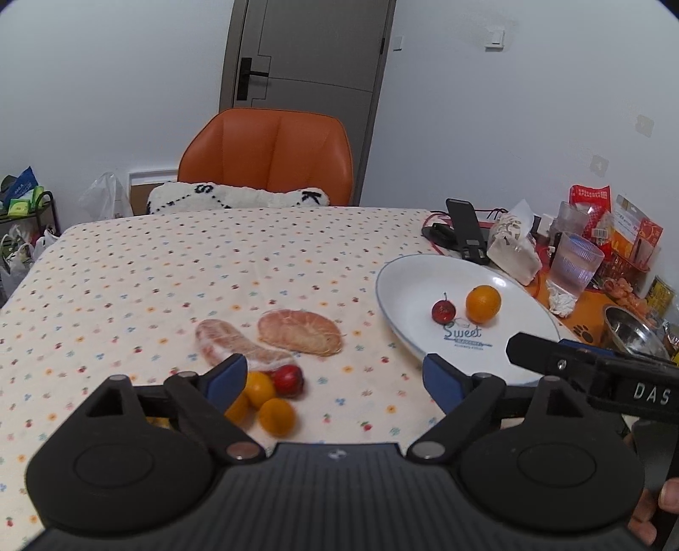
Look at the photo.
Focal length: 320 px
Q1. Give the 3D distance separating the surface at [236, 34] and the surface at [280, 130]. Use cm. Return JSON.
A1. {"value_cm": 95.7}

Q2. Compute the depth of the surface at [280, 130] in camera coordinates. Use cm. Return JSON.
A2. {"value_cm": 78.2}

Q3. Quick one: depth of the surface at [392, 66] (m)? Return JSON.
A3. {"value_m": 1.424}

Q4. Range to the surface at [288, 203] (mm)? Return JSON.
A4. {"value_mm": 731}

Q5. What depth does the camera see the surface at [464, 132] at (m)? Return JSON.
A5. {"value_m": 1.081}

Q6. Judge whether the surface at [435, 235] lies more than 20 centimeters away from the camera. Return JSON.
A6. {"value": true}

